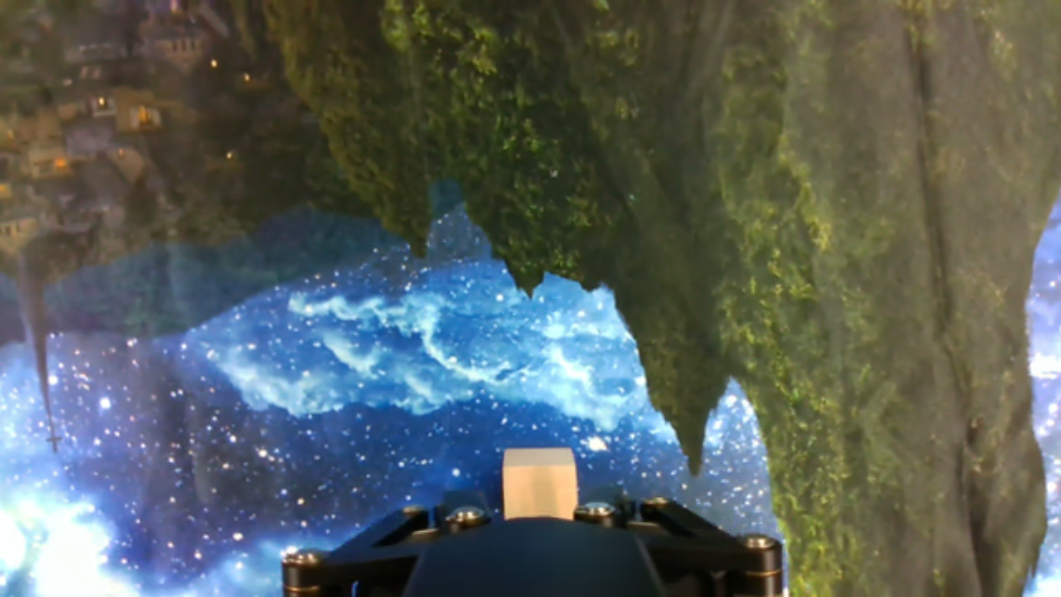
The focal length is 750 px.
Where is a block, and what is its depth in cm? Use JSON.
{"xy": [539, 481], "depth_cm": 29.9}
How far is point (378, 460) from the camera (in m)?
0.327
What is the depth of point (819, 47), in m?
0.322
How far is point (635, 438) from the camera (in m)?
0.330
